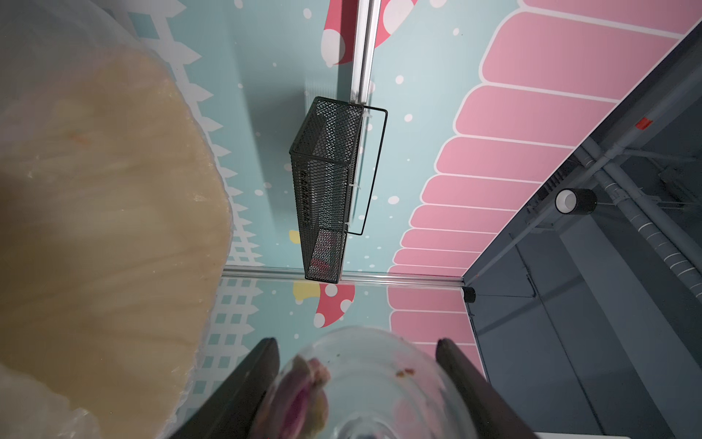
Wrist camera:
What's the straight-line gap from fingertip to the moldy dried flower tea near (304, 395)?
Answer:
Around 2.6 cm.
